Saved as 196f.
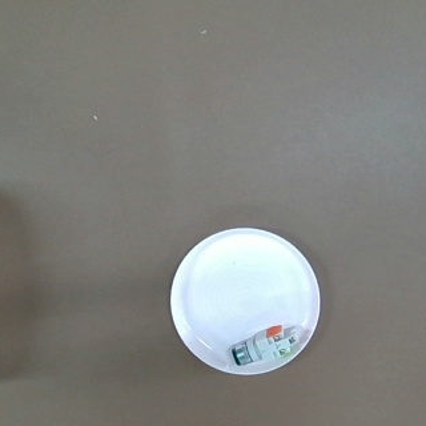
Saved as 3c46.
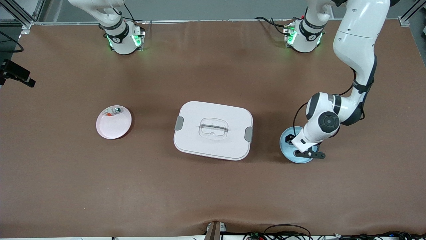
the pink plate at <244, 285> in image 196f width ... 18 cm.
